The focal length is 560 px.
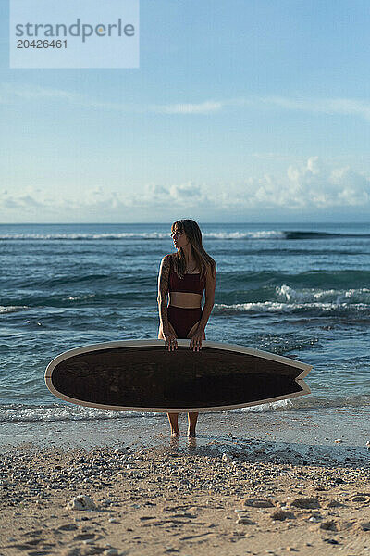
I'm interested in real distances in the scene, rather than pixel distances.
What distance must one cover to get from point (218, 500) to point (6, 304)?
1045cm

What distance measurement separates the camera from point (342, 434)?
173 inches

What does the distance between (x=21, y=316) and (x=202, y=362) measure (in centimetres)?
709

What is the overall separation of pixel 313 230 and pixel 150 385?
6888 cm

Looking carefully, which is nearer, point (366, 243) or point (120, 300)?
point (120, 300)

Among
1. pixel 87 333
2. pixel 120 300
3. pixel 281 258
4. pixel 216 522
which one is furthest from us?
pixel 281 258

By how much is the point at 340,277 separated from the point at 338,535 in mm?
14796

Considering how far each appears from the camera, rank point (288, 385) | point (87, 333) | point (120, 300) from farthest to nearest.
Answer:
point (120, 300) → point (87, 333) → point (288, 385)

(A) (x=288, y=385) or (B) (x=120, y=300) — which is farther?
(B) (x=120, y=300)

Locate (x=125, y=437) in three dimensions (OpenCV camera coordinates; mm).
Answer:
(-465, 1242, 4328)

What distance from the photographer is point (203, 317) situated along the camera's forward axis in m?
4.20

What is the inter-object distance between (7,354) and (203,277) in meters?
3.90

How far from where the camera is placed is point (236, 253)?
26594mm

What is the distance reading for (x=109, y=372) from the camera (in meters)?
4.31

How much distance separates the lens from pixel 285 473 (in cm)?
352

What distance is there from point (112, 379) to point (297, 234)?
126ft

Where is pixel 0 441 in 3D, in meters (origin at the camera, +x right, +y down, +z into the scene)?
(-1.41, 1.25, 4.25)

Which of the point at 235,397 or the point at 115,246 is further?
the point at 115,246

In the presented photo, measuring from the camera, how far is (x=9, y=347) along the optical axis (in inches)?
298

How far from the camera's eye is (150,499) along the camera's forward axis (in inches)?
121

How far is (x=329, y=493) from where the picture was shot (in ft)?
10.4

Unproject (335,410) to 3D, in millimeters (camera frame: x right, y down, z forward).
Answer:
(1357, 1199, 5020)

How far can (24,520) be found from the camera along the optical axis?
2.81 meters
